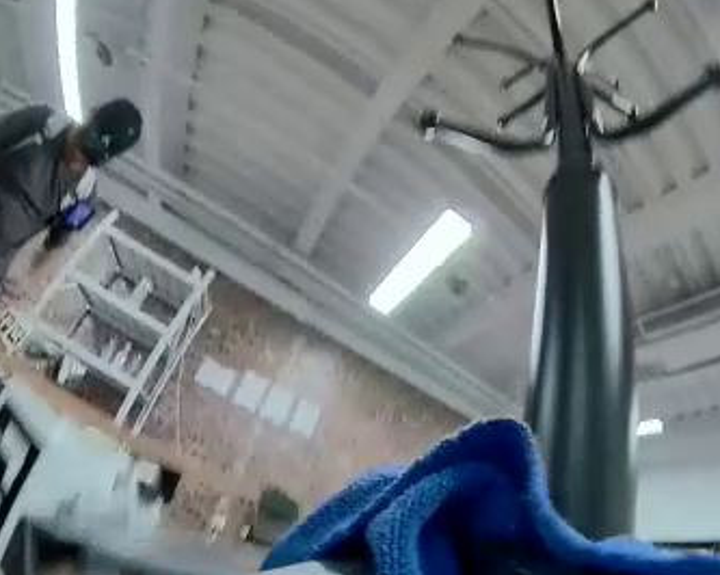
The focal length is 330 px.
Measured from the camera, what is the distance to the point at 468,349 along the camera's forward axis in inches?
151.23

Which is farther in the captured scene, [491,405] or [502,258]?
[491,405]

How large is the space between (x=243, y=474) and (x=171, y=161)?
299.7 centimetres

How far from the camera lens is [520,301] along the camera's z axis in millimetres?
2622

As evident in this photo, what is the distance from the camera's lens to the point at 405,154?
8.163ft

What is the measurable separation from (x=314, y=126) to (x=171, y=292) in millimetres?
1799

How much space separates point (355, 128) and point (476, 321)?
1.993 m

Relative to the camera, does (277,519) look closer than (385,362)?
Yes

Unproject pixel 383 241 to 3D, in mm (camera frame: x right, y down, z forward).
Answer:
(216, -441, 3181)

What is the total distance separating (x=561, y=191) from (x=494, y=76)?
7.093ft

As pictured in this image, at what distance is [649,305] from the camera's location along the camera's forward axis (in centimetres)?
223.3

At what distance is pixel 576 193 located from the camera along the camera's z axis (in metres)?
0.172

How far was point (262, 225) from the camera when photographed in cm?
369.4

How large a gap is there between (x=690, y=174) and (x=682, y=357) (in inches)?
66.24

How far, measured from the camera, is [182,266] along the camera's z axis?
3.263 meters

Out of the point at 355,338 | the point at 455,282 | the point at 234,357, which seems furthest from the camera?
the point at 355,338

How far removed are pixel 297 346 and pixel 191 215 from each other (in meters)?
1.702

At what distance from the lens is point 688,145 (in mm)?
1402

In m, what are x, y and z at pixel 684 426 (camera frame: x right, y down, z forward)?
(4.233, 1.601, 2.679)

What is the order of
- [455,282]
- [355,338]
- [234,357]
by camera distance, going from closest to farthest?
[455,282], [234,357], [355,338]

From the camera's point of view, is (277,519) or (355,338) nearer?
(277,519)

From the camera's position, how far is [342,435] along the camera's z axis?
3111 mm

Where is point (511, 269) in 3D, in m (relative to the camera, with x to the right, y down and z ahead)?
(1.323, -0.212, 2.755)
